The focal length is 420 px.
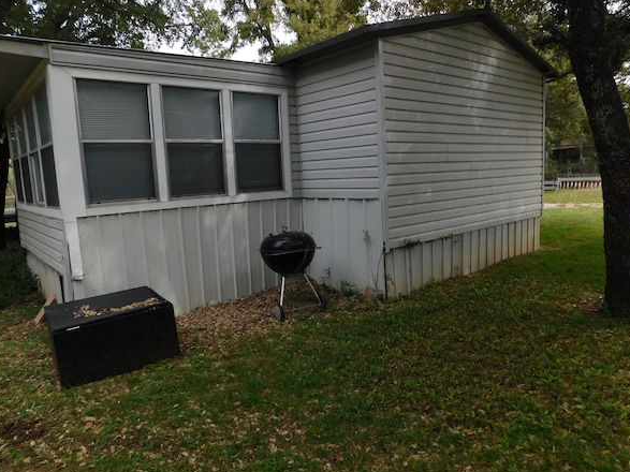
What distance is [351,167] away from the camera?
5718 millimetres

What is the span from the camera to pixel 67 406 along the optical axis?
134 inches

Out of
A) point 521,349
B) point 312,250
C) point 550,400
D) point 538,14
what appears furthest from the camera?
point 538,14

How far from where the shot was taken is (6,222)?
1550 centimetres

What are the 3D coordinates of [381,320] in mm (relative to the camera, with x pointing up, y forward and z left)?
(-976, 4869, -771)

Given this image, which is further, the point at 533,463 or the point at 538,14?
the point at 538,14

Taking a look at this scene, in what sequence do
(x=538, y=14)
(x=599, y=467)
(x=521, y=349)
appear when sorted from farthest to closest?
1. (x=538, y=14)
2. (x=521, y=349)
3. (x=599, y=467)

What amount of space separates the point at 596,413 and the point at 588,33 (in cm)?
360

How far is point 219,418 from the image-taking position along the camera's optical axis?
3.13 m

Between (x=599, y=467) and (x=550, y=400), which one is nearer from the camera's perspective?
(x=599, y=467)

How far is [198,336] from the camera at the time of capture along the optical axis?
4.75 m

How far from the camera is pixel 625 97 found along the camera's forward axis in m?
9.56

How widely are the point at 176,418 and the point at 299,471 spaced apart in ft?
3.68

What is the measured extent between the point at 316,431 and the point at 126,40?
1194cm

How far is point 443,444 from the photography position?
2700 millimetres

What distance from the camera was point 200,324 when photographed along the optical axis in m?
5.14

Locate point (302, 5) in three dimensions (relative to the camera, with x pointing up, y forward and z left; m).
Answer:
(9.85, 18.09, 0.55)

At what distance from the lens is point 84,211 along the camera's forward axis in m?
4.78

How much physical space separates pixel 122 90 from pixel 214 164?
54.6 inches

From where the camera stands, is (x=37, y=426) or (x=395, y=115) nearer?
(x=37, y=426)

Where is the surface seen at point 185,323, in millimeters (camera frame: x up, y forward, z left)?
(-1076, 5197, 1597)

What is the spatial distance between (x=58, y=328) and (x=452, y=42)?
600cm

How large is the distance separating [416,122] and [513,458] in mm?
4247
